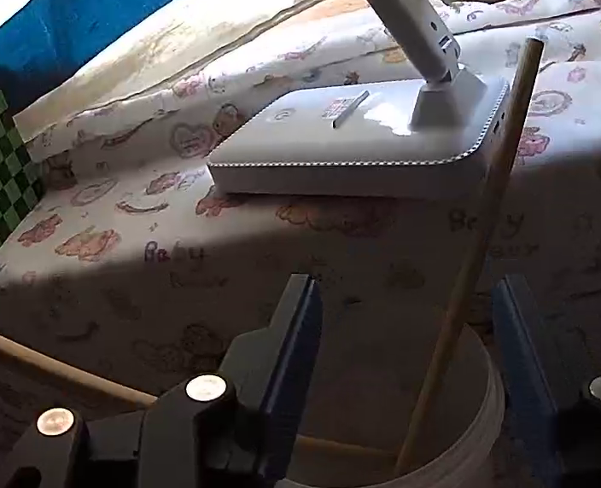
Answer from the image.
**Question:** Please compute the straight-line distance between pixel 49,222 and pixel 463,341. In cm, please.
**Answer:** About 24.9cm

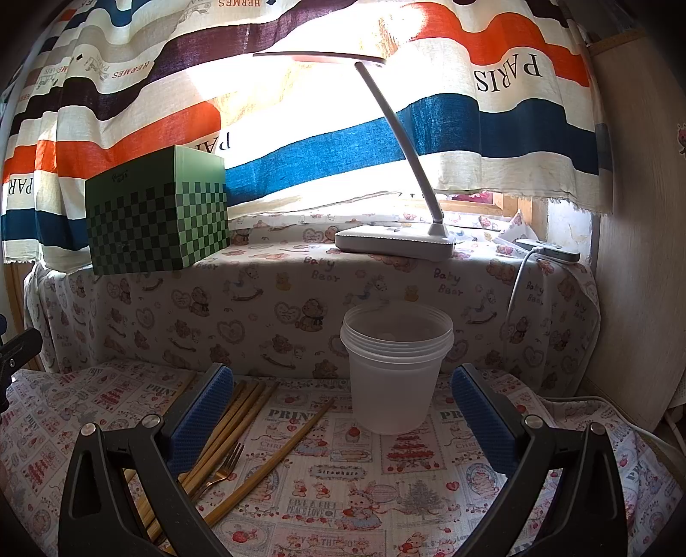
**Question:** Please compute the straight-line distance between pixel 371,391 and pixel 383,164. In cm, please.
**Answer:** About 28.0cm

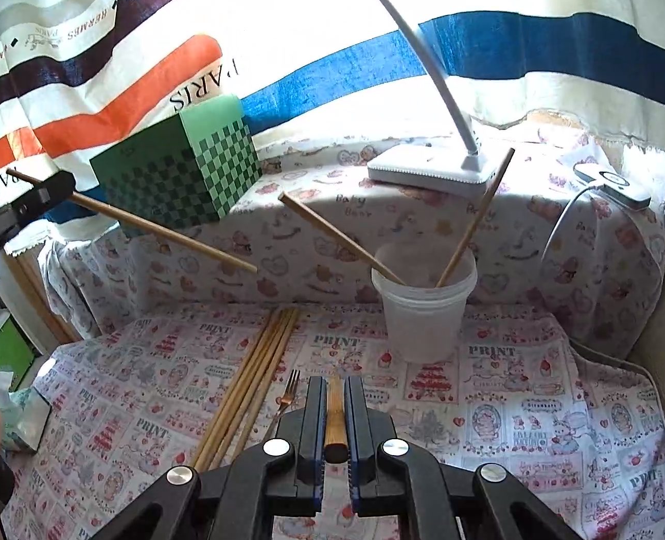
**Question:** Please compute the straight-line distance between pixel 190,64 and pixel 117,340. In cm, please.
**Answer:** About 46.8cm

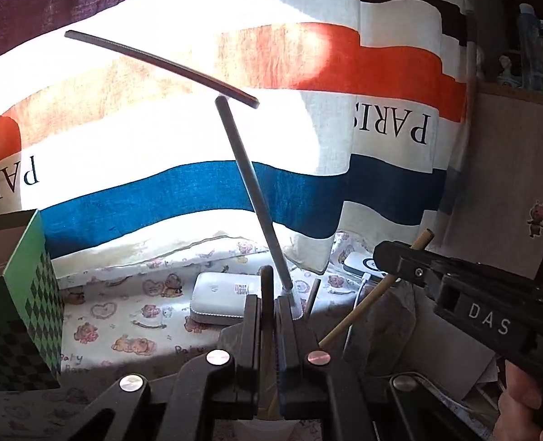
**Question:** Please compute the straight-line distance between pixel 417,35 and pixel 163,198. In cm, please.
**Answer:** About 35.3cm

